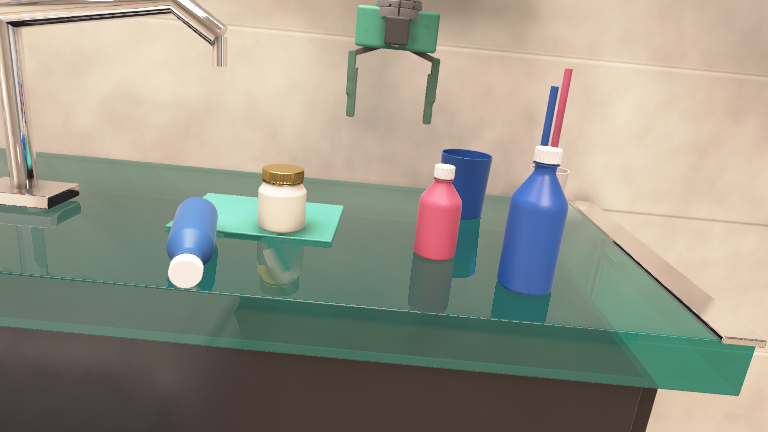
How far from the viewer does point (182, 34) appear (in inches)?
41.13

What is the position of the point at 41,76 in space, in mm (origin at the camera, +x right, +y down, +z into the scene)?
(-695, -283, 1077)

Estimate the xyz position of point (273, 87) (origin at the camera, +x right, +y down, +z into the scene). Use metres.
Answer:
(-0.223, -0.259, 1.071)

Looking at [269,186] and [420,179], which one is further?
[420,179]

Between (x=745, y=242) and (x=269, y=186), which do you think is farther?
(x=745, y=242)

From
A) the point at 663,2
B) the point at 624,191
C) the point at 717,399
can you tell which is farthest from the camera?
the point at 717,399

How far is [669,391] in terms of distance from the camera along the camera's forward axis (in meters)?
1.258

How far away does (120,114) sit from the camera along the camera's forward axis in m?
1.096

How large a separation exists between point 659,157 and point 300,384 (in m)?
0.867

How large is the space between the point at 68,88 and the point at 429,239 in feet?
2.764

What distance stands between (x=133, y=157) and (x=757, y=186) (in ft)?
4.296

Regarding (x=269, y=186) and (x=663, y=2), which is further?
(x=663, y=2)

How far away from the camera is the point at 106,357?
643mm

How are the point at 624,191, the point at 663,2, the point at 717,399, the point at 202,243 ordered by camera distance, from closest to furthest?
the point at 202,243 → the point at 663,2 → the point at 624,191 → the point at 717,399

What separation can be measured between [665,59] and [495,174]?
1.283ft

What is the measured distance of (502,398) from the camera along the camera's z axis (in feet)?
2.117

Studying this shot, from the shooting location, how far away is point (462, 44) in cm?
103.6

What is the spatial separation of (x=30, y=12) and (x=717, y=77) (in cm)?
117.9

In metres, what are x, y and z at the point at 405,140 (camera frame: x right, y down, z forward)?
(0.044, -0.156, 1.095)

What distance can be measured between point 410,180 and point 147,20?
60.9 centimetres

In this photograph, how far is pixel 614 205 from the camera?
3.690ft

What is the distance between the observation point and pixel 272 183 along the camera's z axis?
2.462 feet

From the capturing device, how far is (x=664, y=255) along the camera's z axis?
3.791 ft
